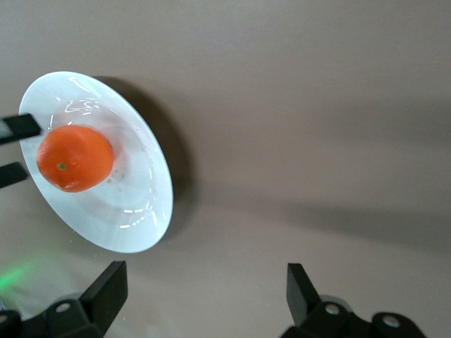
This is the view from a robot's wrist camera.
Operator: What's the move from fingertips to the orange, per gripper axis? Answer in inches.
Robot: Left 5.7 in, then up 2.3 in, then forward 4.8 in
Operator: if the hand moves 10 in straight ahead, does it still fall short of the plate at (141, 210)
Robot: Nope
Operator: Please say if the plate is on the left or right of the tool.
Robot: Left
